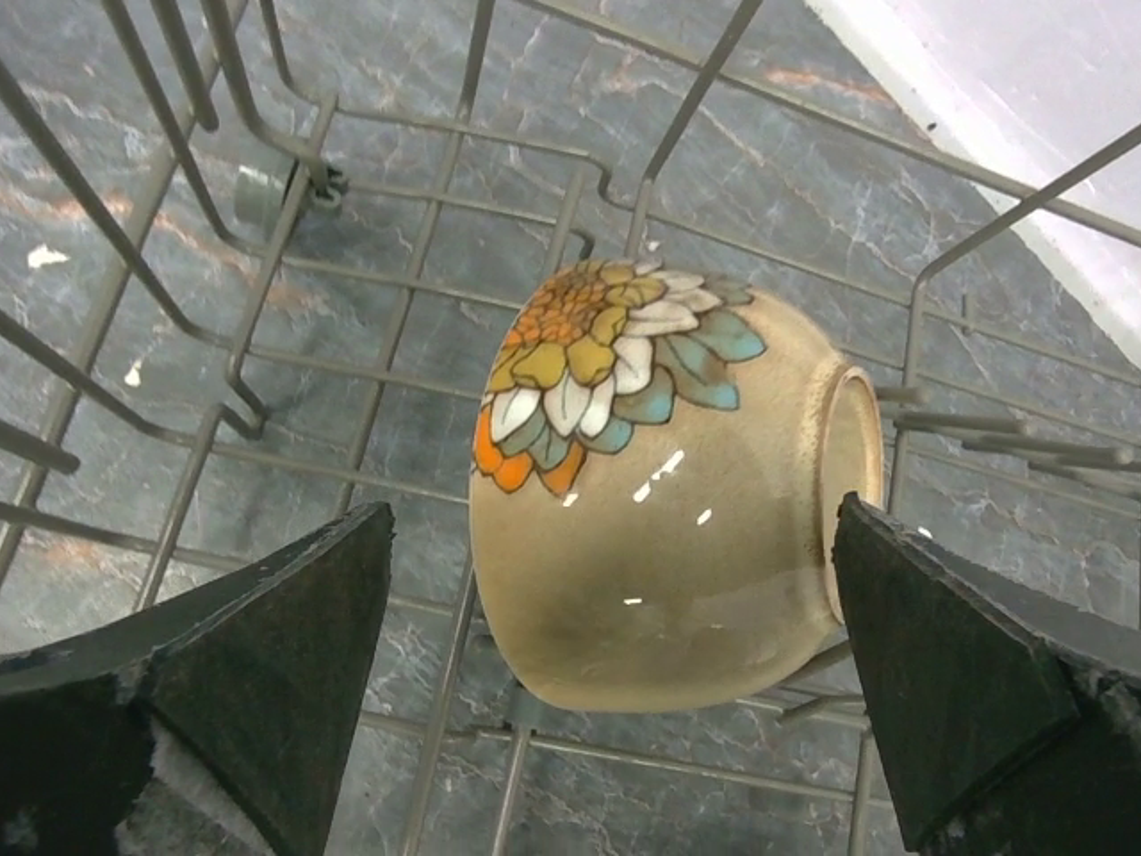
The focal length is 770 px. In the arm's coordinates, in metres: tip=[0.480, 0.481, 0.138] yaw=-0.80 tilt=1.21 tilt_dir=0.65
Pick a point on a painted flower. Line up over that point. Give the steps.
Painted flower: at (626, 339)
Going straight down, the gripper lands at: (612, 516)
Gap right in the picture ≈ 0.001 m
Gap up in the picture ≈ 0.034 m
Picture right, in the arm's axes = (cos(yaw), sin(yaw)) = (cos(-0.80), sin(-0.80)) = (0.697, -0.717)
Picture up, in the arm's axes = (-sin(yaw), cos(yaw)) = (0.717, 0.697)
Move = gap right × picture right + gap up × picture up = 0.001 × (0.697, -0.717) + 0.034 × (0.717, 0.697) = (0.025, 0.023) m
Target = tip + move = (0.480, 0.481) + (0.025, 0.023) = (0.505, 0.504) m
Length of the move = √(0.025² + 0.023²) = 0.034 m
Lined up to begin with (within 0.02 m)? 0.034 ≥ 0.02, so no
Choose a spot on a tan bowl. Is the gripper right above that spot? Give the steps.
Tan bowl: at (678, 423)
Going straight down, the gripper lands at: (612, 516)
Gap right in the picture ≈ 0.010 m
Gap up in the picture ≈ 0.016 m
Picture right, in the arm's axes = (cos(yaw), sin(yaw)) = (cos(-0.80), sin(-0.80)) = (0.697, -0.717)
Picture up, in the arm's axes = (-sin(yaw), cos(yaw)) = (0.717, 0.697)
Move = gap right × picture right + gap up × picture up = 0.010 × (0.697, -0.717) + 0.016 × (0.717, 0.697) = (0.018, 0.004) m
Target = tip + move = (0.480, 0.481) + (0.018, 0.004) = (0.498, 0.485) m
Length of the move = √(0.018² + 0.004²) = 0.018 m
Lined up (within 0.02 m)? 0.018 < 0.02, so yes
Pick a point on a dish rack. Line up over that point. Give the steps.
Dish rack: at (186, 159)
Going straight down, the gripper lands at: (612, 516)
Gap right in the picture ≈ -0.094 m
Gap up in the picture ≈ 0.084 m
Picture right, in the arm's axes = (cos(yaw), sin(yaw)) = (cos(-0.80), sin(-0.80)) = (0.697, -0.717)
Picture up, in the arm's axes = (-sin(yaw), cos(yaw)) = (0.717, 0.697)
Move = gap right × picture right + gap up × picture up = -0.094 × (0.697, -0.717) + 0.084 × (0.717, 0.697) = (-0.005, 0.126) m
Target = tip + move = (0.480, 0.481) + (-0.005, 0.126) = (0.475, 0.607) m
Length of the move = √((-0.005)² + 0.126²) = 0.126 m
Lined up to begin with (within 0.02 m)? 0.126 ≥ 0.02, so no
